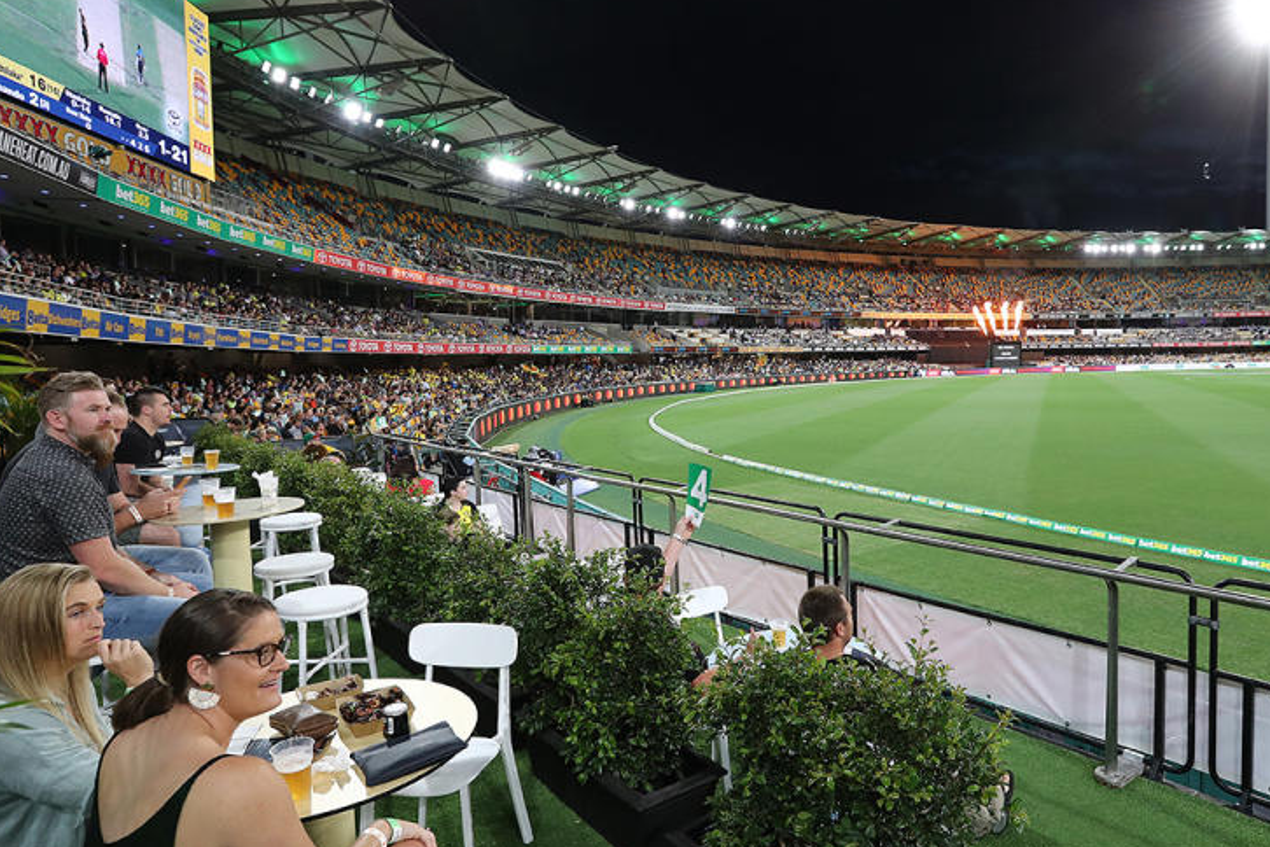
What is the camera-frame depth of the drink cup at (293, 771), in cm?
241.4
